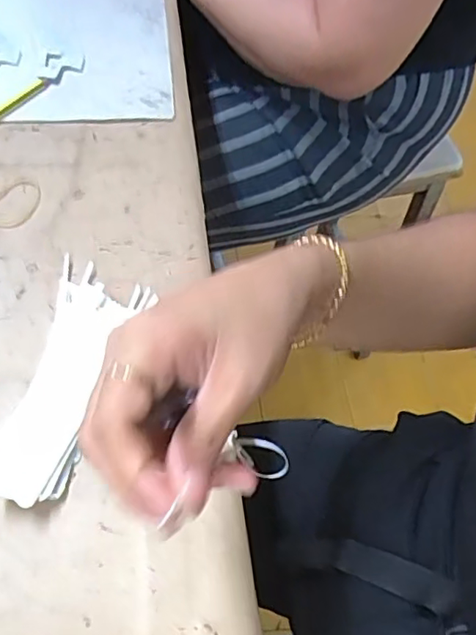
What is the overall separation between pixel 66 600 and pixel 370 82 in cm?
56.3

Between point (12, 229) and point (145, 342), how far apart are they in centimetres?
31.9

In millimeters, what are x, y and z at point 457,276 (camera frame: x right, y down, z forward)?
(123, -19, 358)

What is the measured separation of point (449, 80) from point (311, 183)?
0.589 feet

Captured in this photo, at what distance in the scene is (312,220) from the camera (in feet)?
2.727

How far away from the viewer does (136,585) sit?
0.333 m

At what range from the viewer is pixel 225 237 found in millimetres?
815

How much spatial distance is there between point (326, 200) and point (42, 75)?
1.246 feet

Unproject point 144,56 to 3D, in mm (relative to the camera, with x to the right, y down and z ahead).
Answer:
(-98, -253, 609)

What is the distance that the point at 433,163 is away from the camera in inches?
37.60

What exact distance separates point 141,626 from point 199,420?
7.38 inches

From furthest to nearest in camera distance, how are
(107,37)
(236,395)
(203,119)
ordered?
(203,119)
(107,37)
(236,395)

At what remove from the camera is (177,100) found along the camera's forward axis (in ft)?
1.874

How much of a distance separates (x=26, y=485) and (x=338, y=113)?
0.565 meters

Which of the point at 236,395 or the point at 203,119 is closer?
the point at 236,395

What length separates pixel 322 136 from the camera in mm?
742

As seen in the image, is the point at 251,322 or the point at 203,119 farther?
the point at 203,119

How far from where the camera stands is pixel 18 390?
39.0 cm

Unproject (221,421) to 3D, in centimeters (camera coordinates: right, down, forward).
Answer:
(-0.7, 4.1, 21.6)

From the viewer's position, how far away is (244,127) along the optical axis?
29.40 inches

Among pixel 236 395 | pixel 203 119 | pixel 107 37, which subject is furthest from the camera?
pixel 203 119

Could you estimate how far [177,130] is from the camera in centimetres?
54.6
